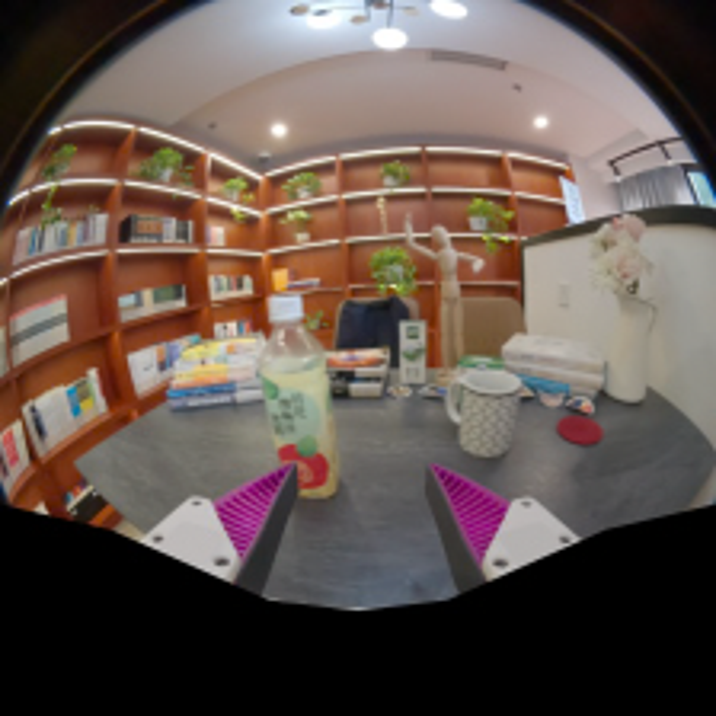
Is the bottle less than 11 cm wide from edge to edge? Yes or no?
=> yes
Across the image, toward the white box at (413, 337), which way does the bottle need to go? Left or right?
=> right
If the white box at (413, 337) stays put, does the bottle need a nudge closer to the camera or farther from the camera to meet it?
=> farther
